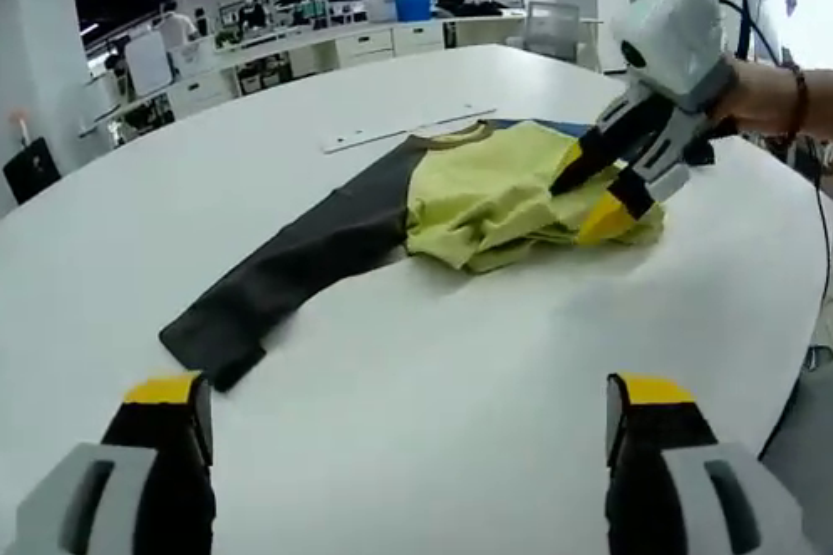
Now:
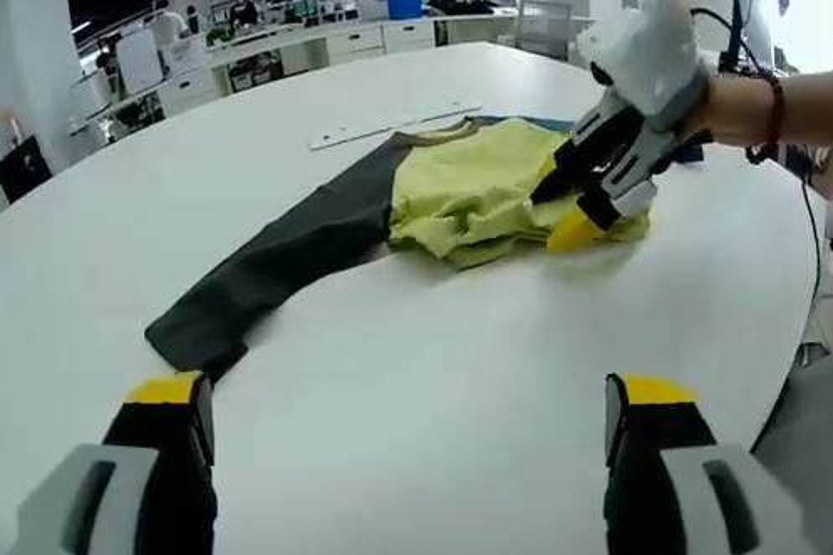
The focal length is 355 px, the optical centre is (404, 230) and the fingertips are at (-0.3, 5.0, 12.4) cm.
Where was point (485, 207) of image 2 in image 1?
[500, 214]
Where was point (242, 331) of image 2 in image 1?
[259, 334]
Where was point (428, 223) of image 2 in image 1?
[442, 234]
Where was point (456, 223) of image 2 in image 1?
[471, 233]
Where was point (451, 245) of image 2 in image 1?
[468, 254]
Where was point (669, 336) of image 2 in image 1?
[681, 340]
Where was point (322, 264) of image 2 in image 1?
[339, 267]
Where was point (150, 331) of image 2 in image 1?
[164, 333]
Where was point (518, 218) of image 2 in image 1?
[537, 218]
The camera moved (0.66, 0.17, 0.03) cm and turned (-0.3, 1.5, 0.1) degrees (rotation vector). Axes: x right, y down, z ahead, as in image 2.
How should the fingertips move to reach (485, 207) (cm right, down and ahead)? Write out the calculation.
Match in image 1: (500, 214)
Lens distortion: small
Without the rotation = (500, 214) rotated by (0.3, -1.5, -0.1) degrees = (490, 212)
Shift in x = 490 - 485 = 5 px, too small to triangulate
Estimated depth ≈ 28.2 cm
Right of the camera = (x - centre x) * depth / focal length = (485 - 404) * 28.2 / 355 = 6.4 cm
Down from the camera = (y - centre y) * depth / focal length = (207 - 230) * 28.2 / 355 = -1.8 cm
From the fingertips = (right, down, depth) - fingertips = (6.4, -1.8, 28.2) - (-0.3, 5.0, 12.4) = (6.7, -6.8, 15.8) cm
Between the fingers? no
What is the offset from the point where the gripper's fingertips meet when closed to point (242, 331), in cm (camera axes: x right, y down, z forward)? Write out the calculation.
Match in image 1: (259, 334)
Lens distortion: too large to triangulate
Estimated depth ≈ 24.6 cm
Right of the camera ≈ -12.6 cm
Down from the camera ≈ 7.8 cm
From the fingertips = (right, down, depth) - fingertips = (-12.6, 7.8, 24.6) - (-0.3, 5.0, 12.4) = (-12.3, 2.8, 12.2) cm
Between the fingers? no
